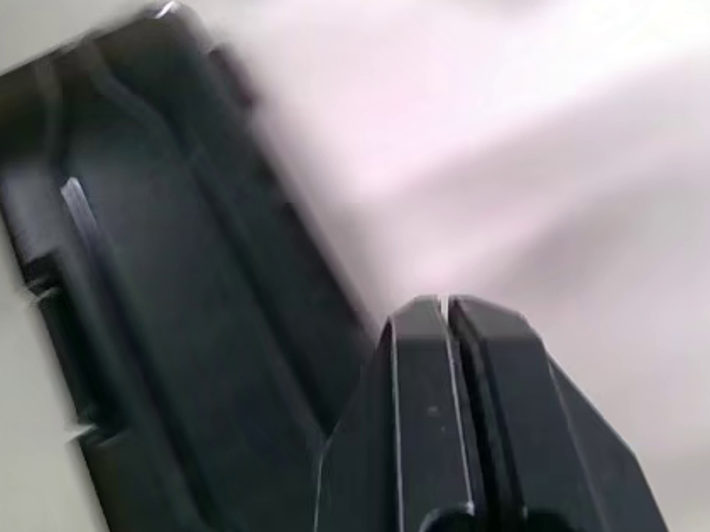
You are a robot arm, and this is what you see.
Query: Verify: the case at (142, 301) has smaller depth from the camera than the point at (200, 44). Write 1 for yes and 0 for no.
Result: 1
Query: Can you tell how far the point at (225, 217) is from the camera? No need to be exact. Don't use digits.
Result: Twenty centimetres.
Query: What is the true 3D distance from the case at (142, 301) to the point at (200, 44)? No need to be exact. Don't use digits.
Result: Ten centimetres.
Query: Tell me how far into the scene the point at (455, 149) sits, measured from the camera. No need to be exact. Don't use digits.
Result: Twenty-one centimetres.
